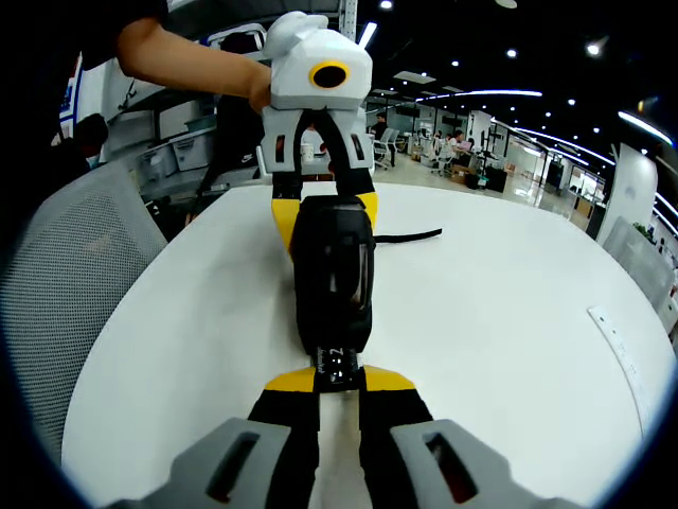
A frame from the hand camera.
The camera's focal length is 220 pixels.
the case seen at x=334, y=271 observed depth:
112mm
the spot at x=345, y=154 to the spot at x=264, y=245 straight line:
143mm
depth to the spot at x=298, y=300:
130mm
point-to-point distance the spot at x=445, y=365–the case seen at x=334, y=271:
102mm
